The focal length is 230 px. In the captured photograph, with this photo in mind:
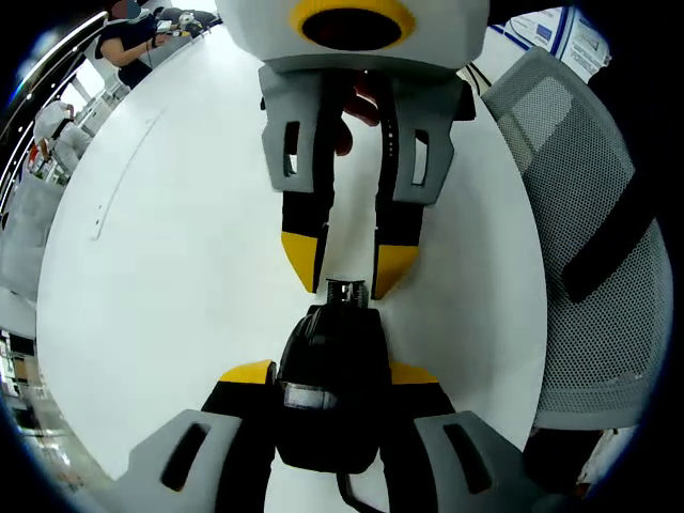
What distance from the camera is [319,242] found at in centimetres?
12.7

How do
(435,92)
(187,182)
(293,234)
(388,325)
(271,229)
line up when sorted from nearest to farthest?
(435,92)
(293,234)
(388,325)
(271,229)
(187,182)

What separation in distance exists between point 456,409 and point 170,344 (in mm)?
250

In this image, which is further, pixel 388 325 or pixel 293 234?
pixel 388 325

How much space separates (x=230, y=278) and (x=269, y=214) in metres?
0.06

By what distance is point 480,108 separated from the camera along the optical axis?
0.709 ft

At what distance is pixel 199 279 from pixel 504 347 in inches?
10.53

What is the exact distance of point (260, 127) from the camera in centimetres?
22.2

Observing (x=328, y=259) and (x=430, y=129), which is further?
(x=328, y=259)

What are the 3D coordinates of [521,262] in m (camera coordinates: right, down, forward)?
(0.169, 0.001, 0.155)

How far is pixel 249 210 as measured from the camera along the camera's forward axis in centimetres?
18.8

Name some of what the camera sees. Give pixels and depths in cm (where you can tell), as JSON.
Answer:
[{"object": "grey mesh chair", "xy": [599, 246]}, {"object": "hook", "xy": [344, 292], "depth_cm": 15.5}]

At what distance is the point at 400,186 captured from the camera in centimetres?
9.9

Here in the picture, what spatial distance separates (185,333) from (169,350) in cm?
2.9

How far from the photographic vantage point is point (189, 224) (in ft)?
0.62

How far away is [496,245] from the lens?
0.532ft

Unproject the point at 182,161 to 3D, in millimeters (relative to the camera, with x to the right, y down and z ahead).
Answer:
(-199, -129, 222)

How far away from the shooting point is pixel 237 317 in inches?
6.34
